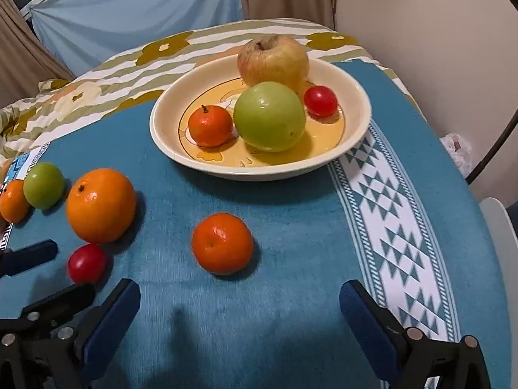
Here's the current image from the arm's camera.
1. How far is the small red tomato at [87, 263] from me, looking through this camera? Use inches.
5.6 in
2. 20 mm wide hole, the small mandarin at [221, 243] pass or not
no
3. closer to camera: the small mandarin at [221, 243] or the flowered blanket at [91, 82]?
the small mandarin
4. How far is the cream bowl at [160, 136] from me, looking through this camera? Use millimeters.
179 mm
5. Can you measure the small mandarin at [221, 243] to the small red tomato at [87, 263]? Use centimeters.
10.2 cm
